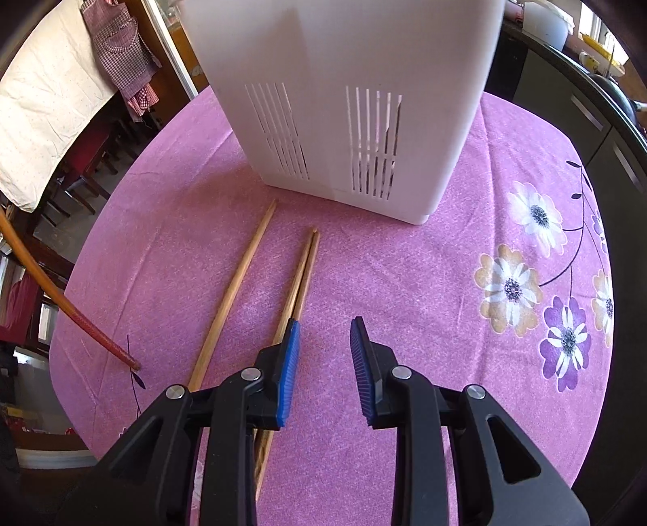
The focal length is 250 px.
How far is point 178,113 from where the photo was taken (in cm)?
28.8

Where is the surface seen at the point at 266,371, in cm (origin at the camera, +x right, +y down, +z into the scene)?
(-2.0, 3.7, 8.2)

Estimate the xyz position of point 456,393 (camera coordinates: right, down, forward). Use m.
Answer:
(0.049, 0.046, 0.072)

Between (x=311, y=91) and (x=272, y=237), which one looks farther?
(x=272, y=237)

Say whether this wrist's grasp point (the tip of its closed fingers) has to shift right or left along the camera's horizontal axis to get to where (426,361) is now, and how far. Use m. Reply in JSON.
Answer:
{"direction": "right", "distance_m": 0.060}

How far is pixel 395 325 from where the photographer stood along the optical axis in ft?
0.455

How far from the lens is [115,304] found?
0.561 feet

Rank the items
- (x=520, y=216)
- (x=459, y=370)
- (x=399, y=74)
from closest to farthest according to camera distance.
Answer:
(x=399, y=74) → (x=459, y=370) → (x=520, y=216)

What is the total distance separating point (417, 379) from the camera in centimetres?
7.5

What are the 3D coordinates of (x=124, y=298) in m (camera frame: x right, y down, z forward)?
(-0.177, 0.028, 0.172)

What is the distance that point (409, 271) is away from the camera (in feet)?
0.492

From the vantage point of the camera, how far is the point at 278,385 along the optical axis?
0.248 feet

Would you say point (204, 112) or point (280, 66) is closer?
point (280, 66)

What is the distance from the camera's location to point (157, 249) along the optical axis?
0.185m

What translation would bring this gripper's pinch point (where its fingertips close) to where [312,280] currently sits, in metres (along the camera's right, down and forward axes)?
(-0.006, -0.028, 0.027)

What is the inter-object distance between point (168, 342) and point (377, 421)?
155mm

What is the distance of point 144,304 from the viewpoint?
16.6cm

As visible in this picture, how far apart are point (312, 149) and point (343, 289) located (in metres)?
0.084

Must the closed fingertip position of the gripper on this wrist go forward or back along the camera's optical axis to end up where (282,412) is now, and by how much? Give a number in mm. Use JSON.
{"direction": "back", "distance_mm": 61}

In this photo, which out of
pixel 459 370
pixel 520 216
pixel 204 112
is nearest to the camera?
pixel 459 370

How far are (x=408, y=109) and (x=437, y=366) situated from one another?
0.133 meters

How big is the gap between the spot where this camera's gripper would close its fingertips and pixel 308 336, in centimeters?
1.7

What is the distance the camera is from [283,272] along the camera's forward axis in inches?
6.33

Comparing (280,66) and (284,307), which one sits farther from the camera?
(284,307)

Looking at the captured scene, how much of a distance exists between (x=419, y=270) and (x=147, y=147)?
0.374m

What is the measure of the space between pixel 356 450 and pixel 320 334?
7.4 centimetres

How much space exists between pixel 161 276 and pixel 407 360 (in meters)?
0.191
